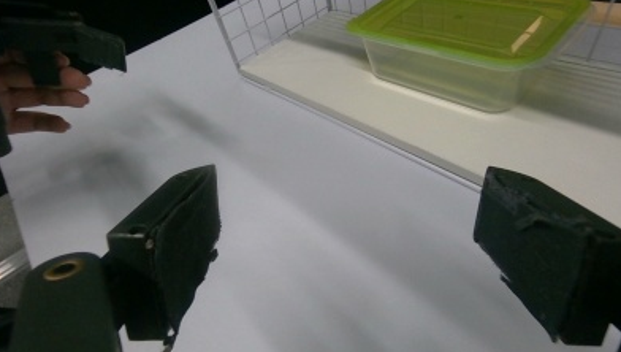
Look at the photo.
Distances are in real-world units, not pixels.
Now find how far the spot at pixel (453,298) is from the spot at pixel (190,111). approximately 0.309 metres
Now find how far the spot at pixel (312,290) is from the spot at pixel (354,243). approximately 0.040 metres
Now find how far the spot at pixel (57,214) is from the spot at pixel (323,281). approximately 0.249 metres
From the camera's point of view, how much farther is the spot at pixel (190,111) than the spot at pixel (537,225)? approximately 0.300 metres
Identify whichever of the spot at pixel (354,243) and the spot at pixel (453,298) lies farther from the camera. the spot at pixel (354,243)
